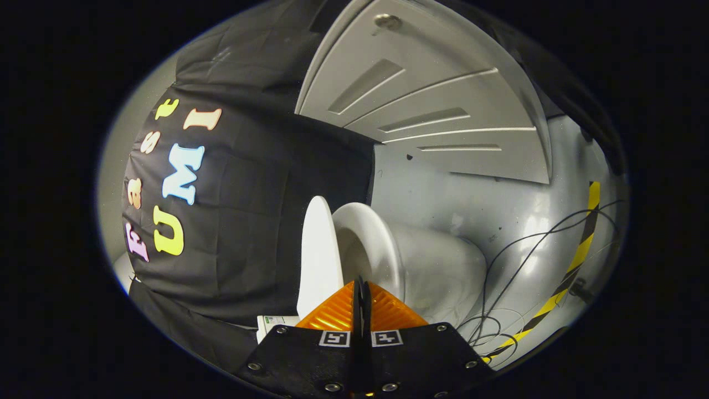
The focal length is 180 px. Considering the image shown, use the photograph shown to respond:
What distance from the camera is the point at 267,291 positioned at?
89.2 cm

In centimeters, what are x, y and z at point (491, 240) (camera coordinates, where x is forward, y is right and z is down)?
(49.9, 43.9, 13.1)

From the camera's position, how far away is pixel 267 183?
0.93 metres

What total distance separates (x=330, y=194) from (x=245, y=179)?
0.54m

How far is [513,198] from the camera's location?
1.468ft

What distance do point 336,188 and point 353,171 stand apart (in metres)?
0.19

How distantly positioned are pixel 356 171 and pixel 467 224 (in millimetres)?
842

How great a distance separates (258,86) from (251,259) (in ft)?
3.71

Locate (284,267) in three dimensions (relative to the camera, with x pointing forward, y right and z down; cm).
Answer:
(96.9, -47.2, 42.4)

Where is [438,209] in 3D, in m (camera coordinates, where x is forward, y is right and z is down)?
(0.730, 0.324, 0.012)

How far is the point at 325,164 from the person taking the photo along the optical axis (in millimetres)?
1108

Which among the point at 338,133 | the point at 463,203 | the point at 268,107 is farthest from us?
the point at 338,133

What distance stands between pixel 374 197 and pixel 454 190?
1.925 ft

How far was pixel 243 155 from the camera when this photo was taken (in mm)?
841

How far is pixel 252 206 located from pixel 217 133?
0.58 metres

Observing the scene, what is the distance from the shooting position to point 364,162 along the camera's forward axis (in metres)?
1.26

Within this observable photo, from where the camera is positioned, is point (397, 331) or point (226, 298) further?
point (226, 298)

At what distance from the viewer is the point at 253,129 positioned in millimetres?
849

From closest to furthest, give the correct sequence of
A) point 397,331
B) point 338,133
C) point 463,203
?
1. point 397,331
2. point 463,203
3. point 338,133

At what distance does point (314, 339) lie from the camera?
62 mm

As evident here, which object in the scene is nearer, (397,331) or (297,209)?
(397,331)

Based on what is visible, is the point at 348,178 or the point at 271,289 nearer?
the point at 271,289

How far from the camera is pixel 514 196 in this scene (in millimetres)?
443
